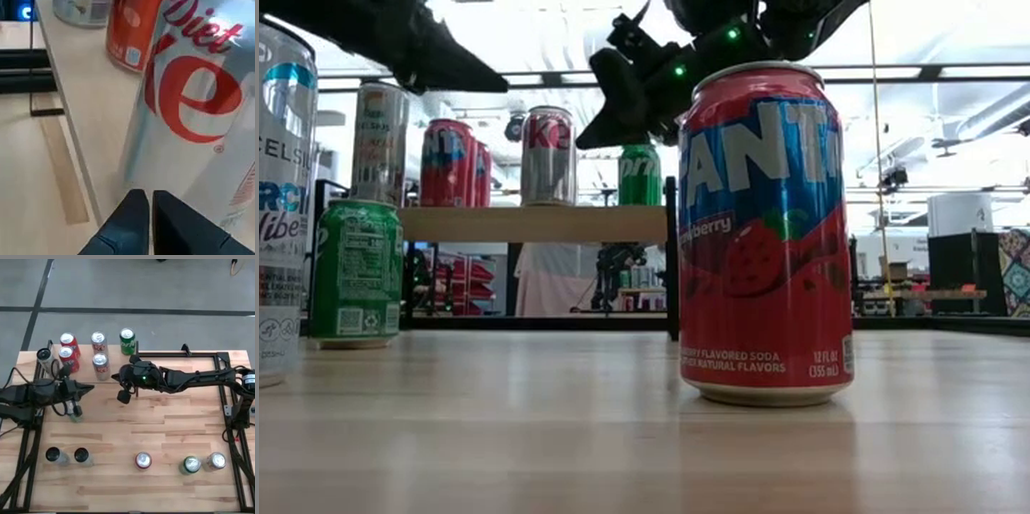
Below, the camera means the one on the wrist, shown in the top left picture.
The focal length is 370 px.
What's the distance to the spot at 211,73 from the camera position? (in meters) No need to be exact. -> 0.11 m
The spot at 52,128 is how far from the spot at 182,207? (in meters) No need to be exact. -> 0.36 m
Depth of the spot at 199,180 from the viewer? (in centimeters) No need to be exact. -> 14 cm
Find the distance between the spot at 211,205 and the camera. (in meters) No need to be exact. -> 0.15 m
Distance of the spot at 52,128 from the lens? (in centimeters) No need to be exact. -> 43 cm
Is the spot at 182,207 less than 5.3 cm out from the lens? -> No
